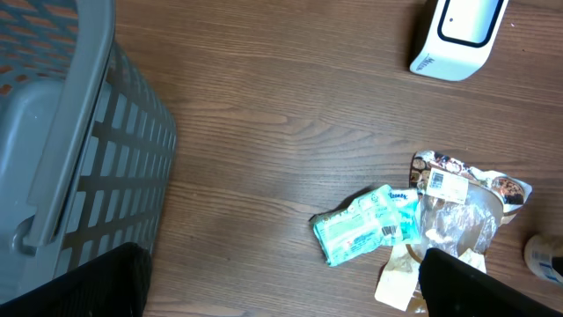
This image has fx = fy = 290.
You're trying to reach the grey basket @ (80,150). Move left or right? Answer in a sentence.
Pretty sure it's left.
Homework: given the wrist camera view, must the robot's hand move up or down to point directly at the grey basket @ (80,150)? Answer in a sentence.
Shift up, then it points at the grey basket @ (80,150).
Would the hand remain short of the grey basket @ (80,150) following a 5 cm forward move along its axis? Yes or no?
yes
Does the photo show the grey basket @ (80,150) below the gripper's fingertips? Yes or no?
No.
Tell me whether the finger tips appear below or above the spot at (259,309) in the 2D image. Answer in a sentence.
The finger tips appear above the spot at (259,309) in the 2D image.
